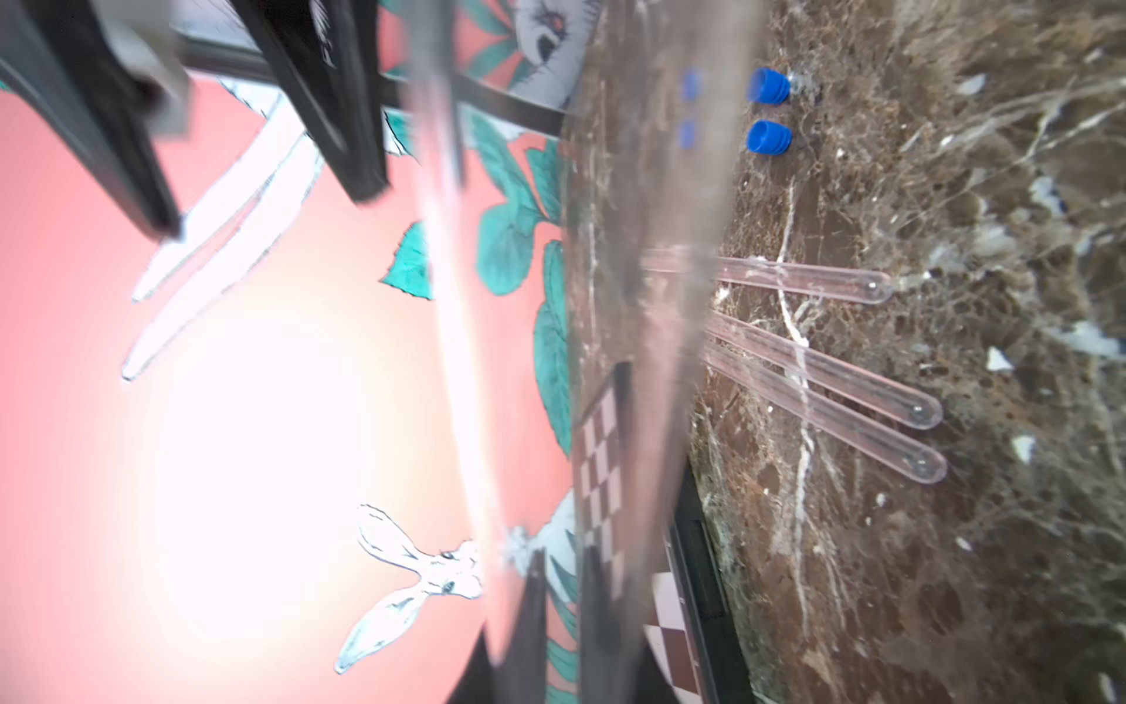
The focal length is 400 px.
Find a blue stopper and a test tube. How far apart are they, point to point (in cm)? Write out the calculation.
Blue stopper: pixel (768, 138), depth ≈ 22.1 cm
Test tube: pixel (893, 399), depth ≈ 16.8 cm
Difference in the image plane ≈ 13.2 cm
Depth difference = 22.1 - 16.8 = 5.3 cm
Total distance = sqrt(difference in the image plane^2 + depth difference^2) = sqrt(13.2^2 + 5.3^2) = 14.2 cm
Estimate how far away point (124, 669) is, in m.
0.405
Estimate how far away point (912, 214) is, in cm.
16.9
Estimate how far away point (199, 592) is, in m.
0.437
